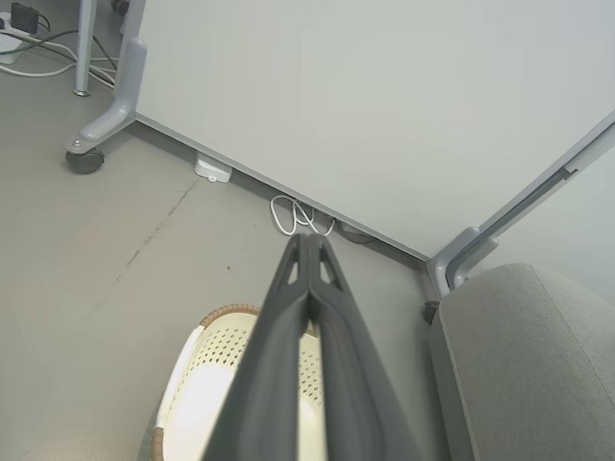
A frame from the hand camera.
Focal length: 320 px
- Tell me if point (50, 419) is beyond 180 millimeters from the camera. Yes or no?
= yes
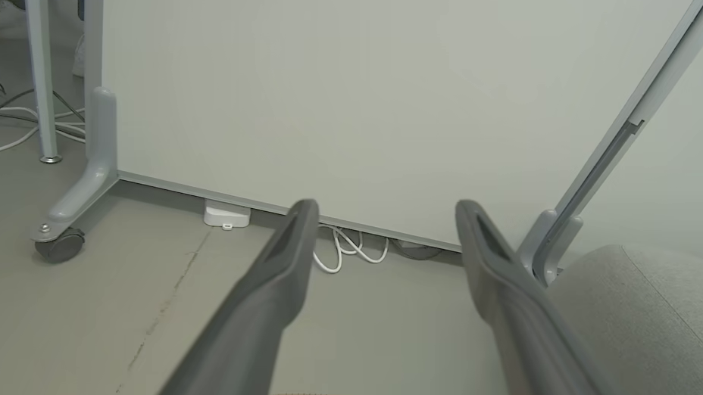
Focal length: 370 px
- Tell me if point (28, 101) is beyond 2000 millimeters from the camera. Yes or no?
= no
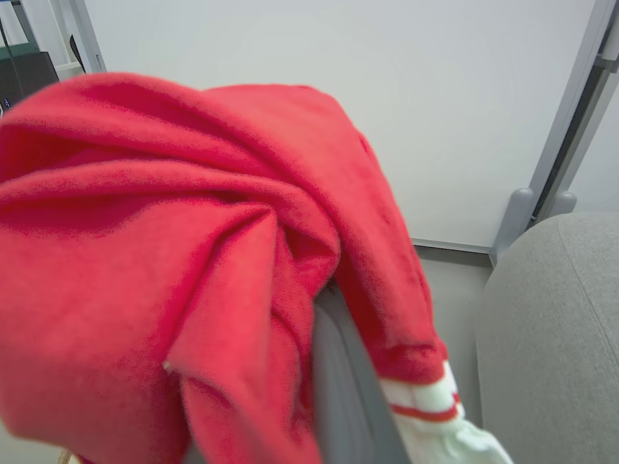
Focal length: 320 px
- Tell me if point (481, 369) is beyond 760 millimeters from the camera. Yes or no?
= no
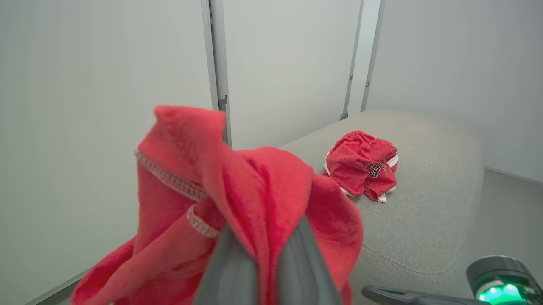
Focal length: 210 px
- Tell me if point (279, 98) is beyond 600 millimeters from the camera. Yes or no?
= yes
